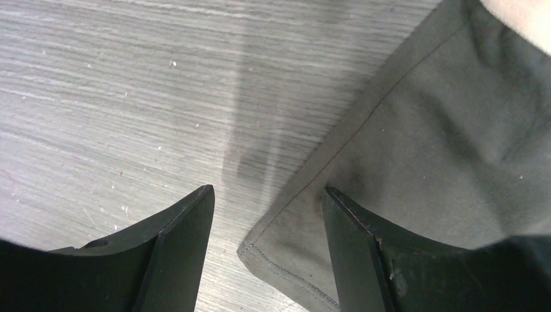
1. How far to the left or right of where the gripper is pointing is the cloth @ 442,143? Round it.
Right by 8 centimetres.
